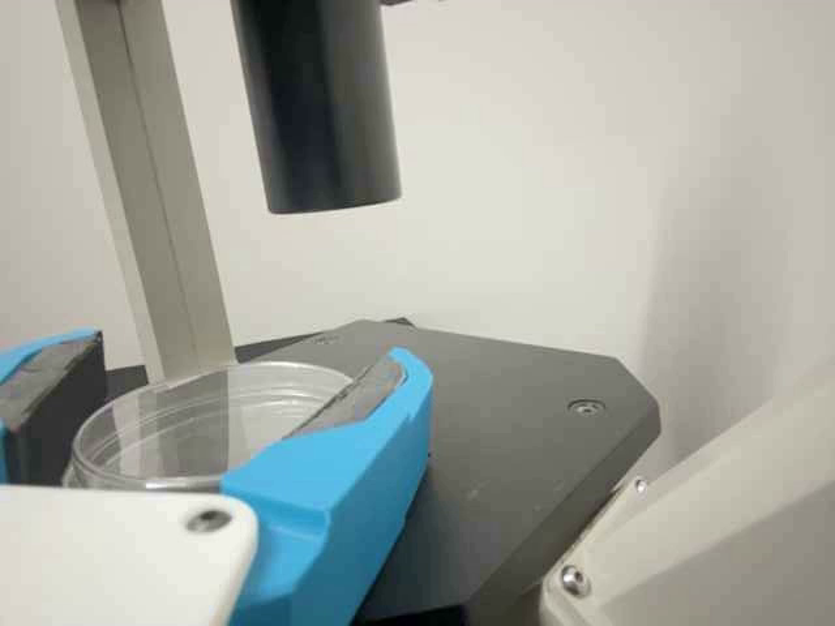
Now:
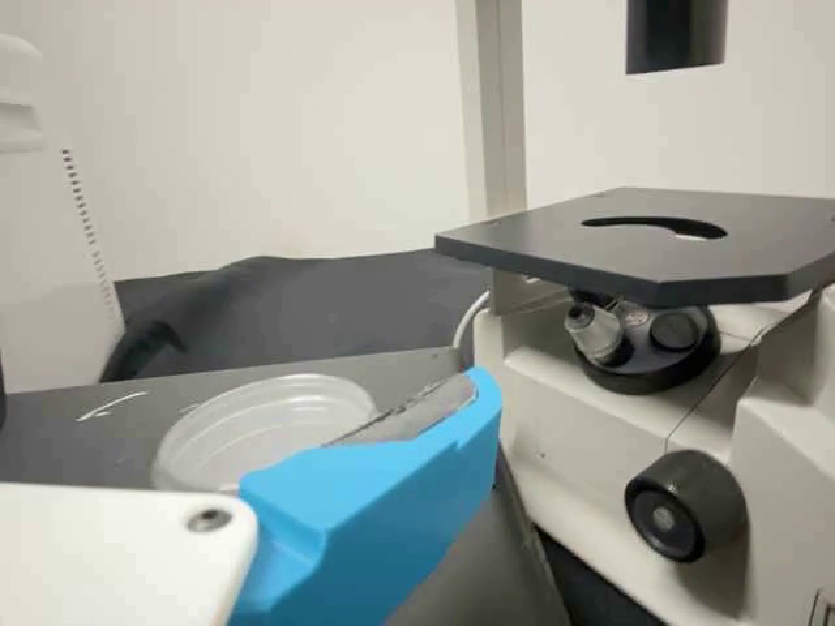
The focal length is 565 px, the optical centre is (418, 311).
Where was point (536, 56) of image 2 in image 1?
hidden
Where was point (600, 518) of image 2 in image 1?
out of view
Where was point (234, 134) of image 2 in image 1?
out of view
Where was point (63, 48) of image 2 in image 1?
out of view
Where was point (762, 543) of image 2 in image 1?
out of view
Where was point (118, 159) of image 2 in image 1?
out of view
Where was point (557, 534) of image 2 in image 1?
out of view
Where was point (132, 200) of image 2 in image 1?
out of view
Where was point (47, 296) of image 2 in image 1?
out of view
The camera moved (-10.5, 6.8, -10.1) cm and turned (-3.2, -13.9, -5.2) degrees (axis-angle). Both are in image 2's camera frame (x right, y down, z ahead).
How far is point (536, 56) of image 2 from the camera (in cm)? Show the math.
In image 1: hidden, so can't triangulate
Estimated depth ≈ 101.4 cm
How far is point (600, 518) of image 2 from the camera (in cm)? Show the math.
In image 1: out of view, so can't triangulate
Estimated depth ≈ 33.4 cm
